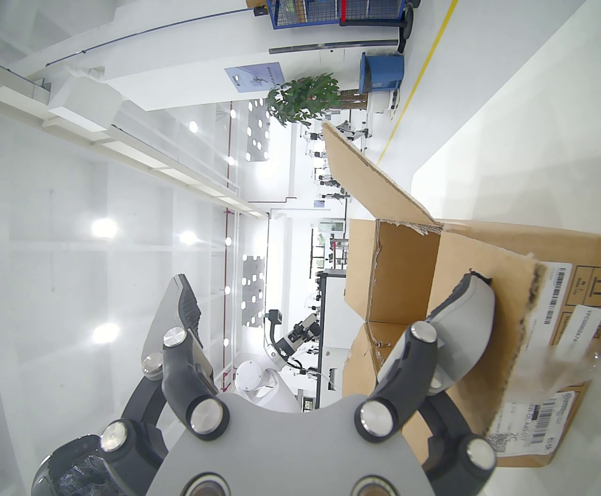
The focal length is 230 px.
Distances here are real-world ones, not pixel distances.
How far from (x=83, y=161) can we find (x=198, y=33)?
7.874 feet

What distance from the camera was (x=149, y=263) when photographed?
407.0 cm

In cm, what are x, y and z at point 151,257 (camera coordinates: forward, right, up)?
(411.6, -260.6, -10.0)

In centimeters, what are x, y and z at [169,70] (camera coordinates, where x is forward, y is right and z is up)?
(237.6, -139.0, 201.4)

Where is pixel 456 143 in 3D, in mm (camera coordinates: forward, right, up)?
(479, 353, 240)

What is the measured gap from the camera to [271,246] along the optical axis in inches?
218.93

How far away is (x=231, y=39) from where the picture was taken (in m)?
2.161

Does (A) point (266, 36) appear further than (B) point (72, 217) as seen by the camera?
No

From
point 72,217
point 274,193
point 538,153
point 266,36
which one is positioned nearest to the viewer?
point 538,153

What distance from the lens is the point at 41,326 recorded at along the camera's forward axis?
8.745 ft

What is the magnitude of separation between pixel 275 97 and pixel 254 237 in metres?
3.506

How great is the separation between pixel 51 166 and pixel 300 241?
4267 millimetres

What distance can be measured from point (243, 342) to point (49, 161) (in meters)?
5.200

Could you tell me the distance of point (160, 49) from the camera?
2325mm

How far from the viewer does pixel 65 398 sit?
2887 millimetres

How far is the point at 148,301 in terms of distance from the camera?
13.465 ft

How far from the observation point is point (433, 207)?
1.972ft

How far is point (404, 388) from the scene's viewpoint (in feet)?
0.245

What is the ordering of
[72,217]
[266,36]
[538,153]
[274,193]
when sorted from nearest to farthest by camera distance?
[538,153], [266,36], [72,217], [274,193]

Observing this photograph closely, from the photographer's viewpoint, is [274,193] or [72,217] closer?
[72,217]

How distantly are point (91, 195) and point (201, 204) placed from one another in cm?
195.6

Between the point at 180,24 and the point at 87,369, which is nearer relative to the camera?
the point at 180,24

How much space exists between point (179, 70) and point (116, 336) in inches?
153.29
